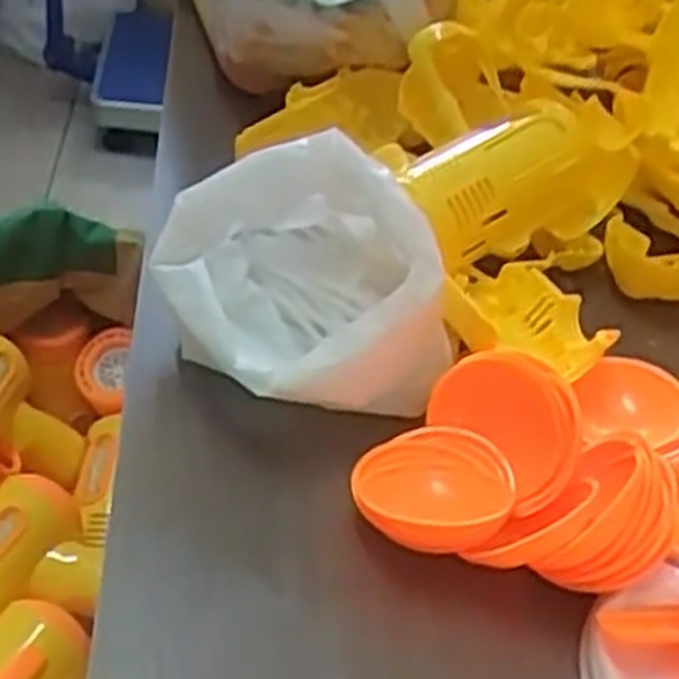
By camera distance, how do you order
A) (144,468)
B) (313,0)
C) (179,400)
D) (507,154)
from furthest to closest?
(313,0) > (507,154) > (179,400) > (144,468)

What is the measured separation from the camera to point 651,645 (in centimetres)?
36.3

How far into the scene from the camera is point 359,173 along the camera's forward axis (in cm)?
45.8

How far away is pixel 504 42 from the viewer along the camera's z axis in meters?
0.580

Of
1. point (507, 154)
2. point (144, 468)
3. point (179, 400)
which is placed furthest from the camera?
point (507, 154)

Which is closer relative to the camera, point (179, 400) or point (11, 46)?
point (179, 400)

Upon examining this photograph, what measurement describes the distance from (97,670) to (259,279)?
18.6cm

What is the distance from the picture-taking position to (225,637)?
34.3 cm

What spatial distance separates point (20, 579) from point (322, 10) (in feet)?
1.160

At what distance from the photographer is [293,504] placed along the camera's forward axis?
39.3cm

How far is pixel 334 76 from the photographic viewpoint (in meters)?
0.589

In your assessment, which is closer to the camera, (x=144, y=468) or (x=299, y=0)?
(x=144, y=468)

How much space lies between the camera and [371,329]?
15.82 inches

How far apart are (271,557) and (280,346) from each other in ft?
0.303

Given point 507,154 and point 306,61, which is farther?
point 306,61

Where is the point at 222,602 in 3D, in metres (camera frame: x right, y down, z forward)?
(-0.040, 0.091, 0.354)

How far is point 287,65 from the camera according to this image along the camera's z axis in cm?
59.0

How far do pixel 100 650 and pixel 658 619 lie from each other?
0.628ft

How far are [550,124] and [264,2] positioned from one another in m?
0.178

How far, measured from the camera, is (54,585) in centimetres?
55.6

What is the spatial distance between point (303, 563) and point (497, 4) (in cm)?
34.8

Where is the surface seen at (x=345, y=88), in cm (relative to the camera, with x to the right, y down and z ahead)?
(0.3, -14.2, 58.7)

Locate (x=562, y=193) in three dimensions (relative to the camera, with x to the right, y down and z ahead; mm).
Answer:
(111, -73, 527)
